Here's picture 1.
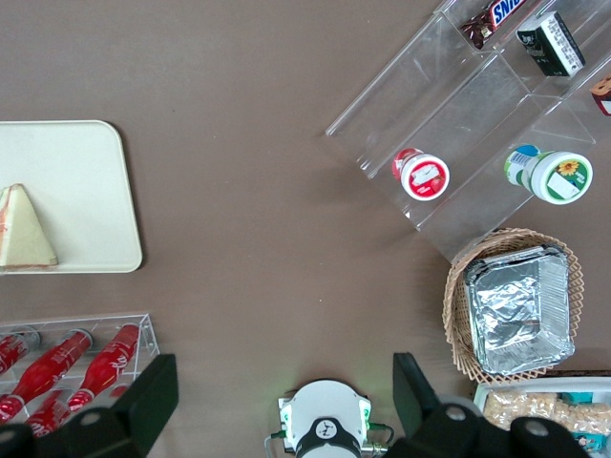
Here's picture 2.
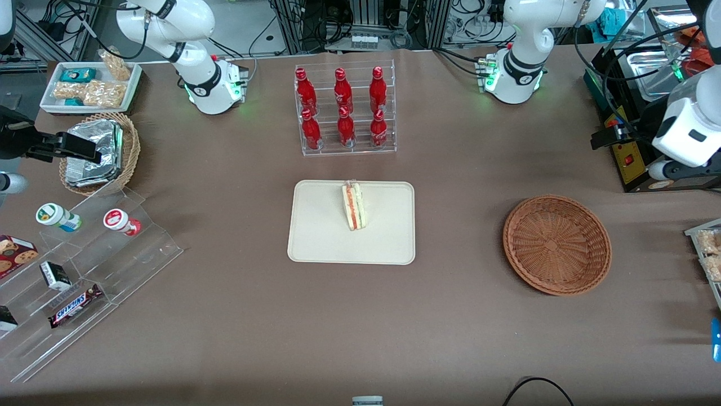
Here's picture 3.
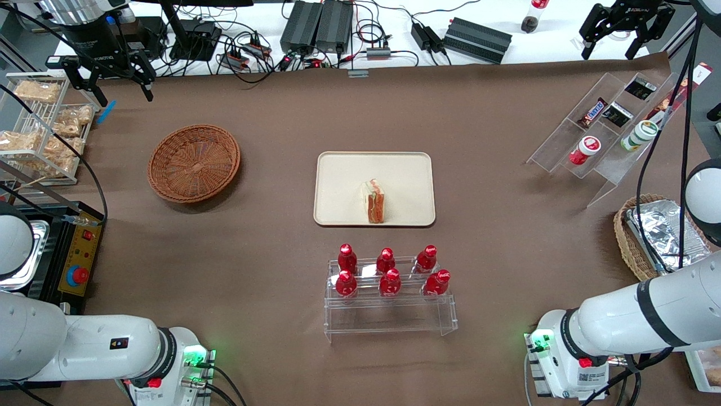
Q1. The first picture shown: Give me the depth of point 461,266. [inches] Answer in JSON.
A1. {"answer_in": 23.0}

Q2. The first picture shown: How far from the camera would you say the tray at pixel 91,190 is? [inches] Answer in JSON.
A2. {"answer_in": 24.3}

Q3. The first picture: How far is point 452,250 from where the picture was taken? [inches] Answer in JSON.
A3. {"answer_in": 24.9}

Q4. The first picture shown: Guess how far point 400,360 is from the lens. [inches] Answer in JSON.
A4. {"answer_in": 5.1}

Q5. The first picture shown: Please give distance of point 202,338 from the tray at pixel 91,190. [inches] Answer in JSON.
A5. {"answer_in": 12.7}

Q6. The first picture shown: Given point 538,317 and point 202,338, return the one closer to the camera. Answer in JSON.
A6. {"answer": "point 538,317"}

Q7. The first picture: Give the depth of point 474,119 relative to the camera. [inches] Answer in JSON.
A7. {"answer_in": 23.0}

